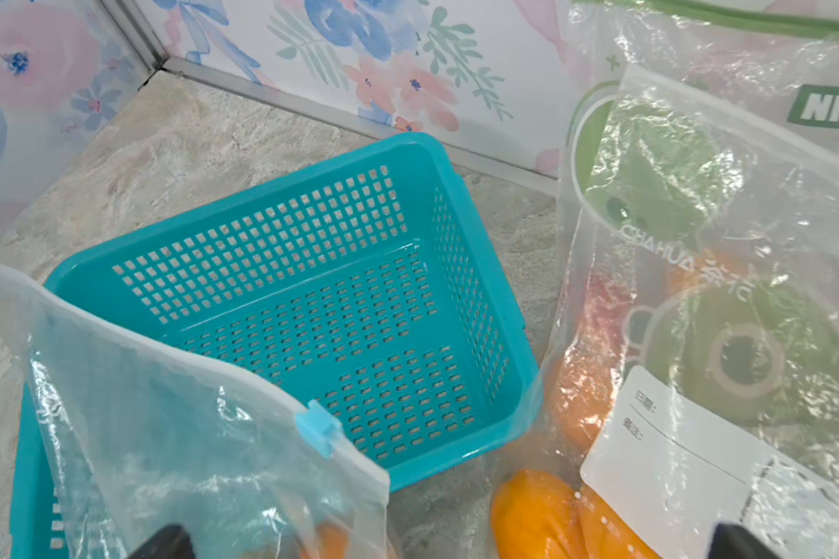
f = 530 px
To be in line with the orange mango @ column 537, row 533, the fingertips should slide 2 inches to the right.
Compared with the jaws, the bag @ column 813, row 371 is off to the right.
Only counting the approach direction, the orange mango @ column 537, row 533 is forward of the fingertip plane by 6 inches.
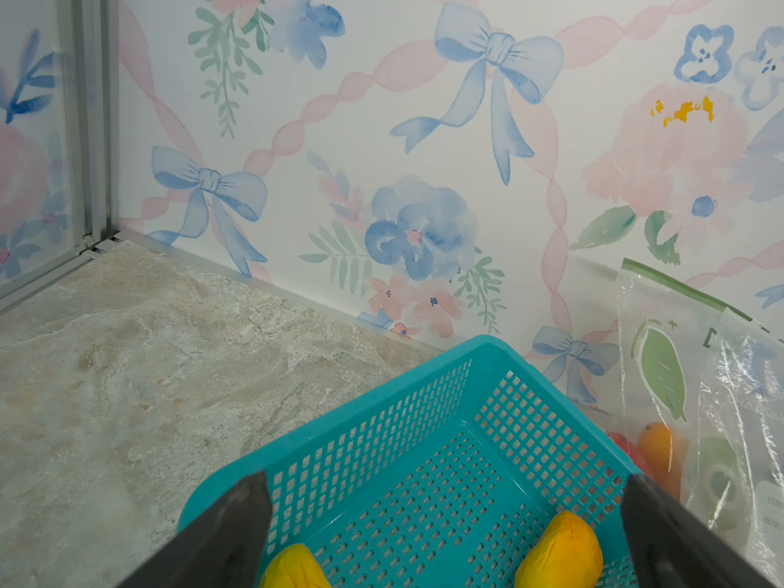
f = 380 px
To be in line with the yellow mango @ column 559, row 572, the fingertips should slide 4 inches to the right.
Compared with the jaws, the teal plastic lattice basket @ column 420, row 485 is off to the left.
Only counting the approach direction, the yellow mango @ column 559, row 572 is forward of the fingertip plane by 5 inches.
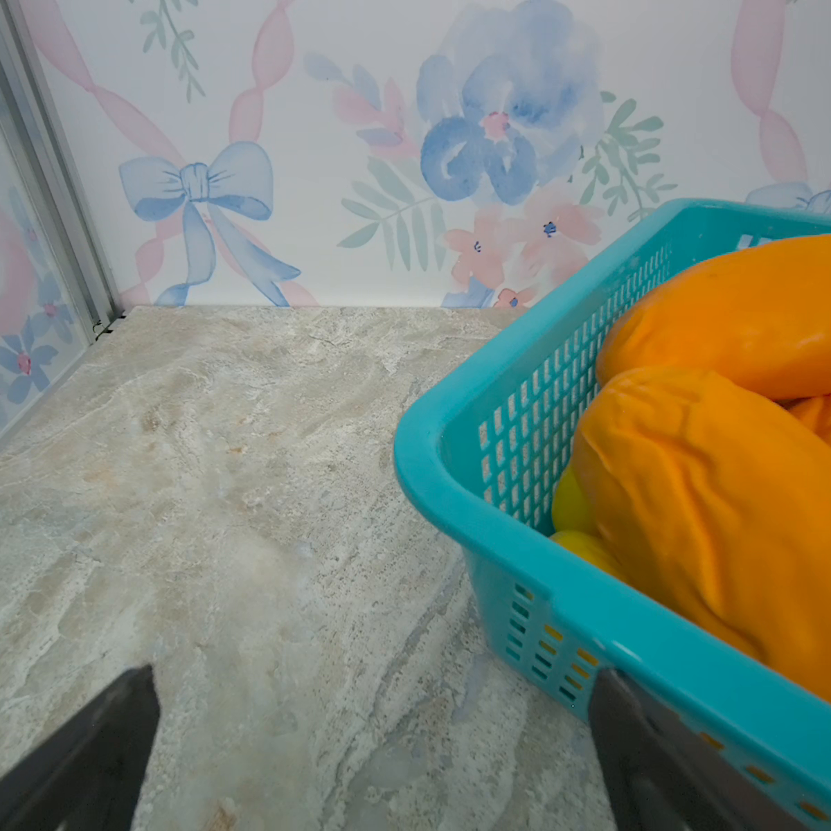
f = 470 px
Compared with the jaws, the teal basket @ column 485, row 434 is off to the right.
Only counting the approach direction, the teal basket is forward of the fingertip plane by 4 inches.
